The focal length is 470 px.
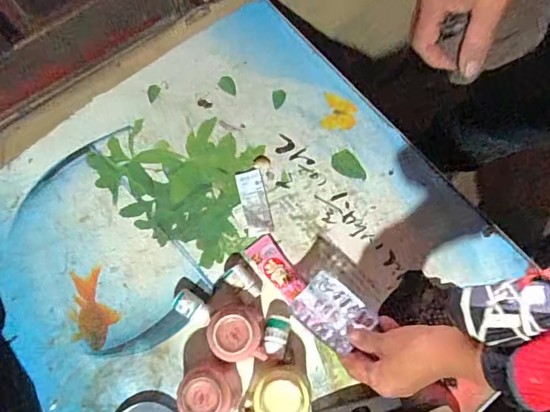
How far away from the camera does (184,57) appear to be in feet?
2.063

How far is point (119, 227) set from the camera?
58.8 cm

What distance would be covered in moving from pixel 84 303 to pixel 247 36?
40.8 centimetres

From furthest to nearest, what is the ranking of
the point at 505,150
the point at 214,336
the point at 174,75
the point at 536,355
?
the point at 505,150 → the point at 174,75 → the point at 214,336 → the point at 536,355

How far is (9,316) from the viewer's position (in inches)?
22.29

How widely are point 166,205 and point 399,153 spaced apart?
0.305 metres

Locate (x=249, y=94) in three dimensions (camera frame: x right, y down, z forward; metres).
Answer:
(-0.035, -0.149, 0.631)

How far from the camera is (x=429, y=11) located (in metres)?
0.395

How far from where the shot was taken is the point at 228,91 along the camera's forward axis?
2.065 ft

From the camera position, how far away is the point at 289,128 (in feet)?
2.033

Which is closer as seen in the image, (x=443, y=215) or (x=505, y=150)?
(x=443, y=215)

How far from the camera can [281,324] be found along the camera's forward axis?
555mm

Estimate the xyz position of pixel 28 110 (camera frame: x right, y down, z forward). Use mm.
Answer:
(-273, -106, 511)

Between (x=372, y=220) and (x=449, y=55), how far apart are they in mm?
237

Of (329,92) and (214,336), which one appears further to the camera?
(329,92)

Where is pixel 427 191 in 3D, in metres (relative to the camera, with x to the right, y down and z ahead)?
(0.191, -0.018, 0.601)

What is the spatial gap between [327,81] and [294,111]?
0.204 ft

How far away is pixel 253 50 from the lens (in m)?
0.639

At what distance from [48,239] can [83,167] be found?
0.101 m

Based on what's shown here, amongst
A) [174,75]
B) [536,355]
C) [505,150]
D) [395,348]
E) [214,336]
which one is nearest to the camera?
[536,355]

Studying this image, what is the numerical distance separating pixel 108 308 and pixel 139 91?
289 mm

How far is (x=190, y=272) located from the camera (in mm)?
578

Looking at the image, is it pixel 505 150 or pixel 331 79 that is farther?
pixel 505 150
